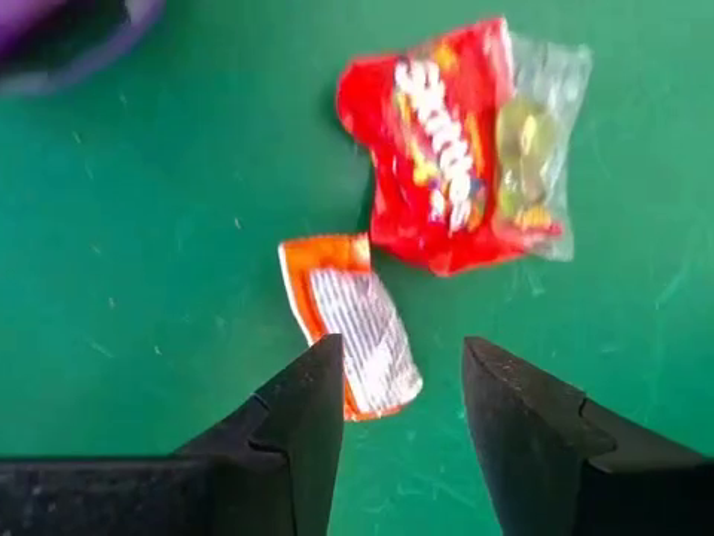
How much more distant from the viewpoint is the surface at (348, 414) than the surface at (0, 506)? About 139 millimetres further away.
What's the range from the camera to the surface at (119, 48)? Looks like 151 millimetres.
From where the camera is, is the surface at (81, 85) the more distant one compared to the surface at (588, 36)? No.
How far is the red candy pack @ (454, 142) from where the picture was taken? It's about 161 millimetres away.
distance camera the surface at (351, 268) 157 millimetres, roughly.
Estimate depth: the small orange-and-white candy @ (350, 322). That's 161 millimetres.
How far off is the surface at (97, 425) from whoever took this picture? The camera is 174 millimetres from the surface at (97, 425).
